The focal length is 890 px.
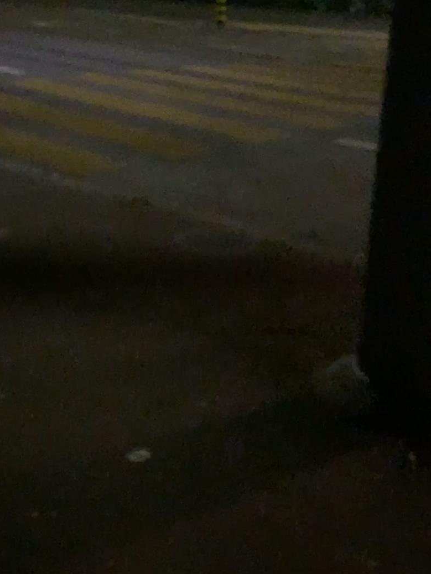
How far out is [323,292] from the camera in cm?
437

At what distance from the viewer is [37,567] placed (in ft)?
7.57

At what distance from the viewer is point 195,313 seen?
13.2 feet

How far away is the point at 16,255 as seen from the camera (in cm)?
472

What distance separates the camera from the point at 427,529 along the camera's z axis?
251 centimetres

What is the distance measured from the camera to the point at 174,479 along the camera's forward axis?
2.72 metres

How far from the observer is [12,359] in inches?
139

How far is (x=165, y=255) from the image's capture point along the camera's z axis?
4.80 meters

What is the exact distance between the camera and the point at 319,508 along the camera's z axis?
8.53ft

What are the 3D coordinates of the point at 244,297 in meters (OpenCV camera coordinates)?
(0.14, 0.05, 4.26)
